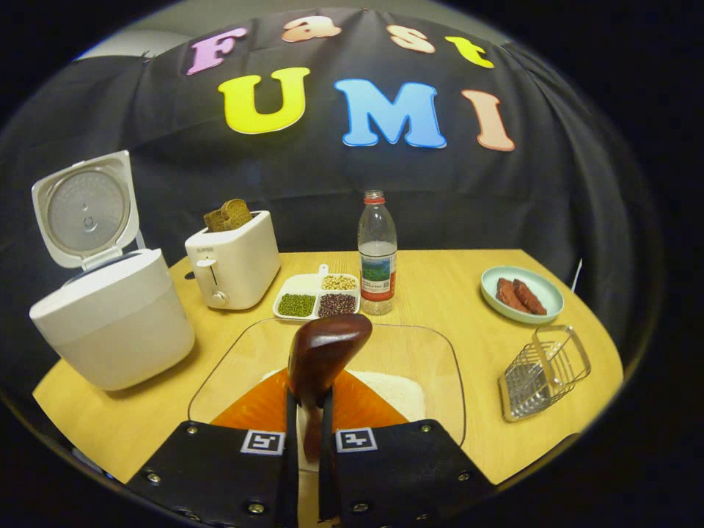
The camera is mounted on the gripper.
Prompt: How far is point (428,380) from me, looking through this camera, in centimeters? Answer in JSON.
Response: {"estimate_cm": 27.2}

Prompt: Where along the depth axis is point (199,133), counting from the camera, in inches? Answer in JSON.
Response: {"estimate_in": 22.5}

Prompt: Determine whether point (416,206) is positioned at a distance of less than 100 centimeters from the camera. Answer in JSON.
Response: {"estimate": true}

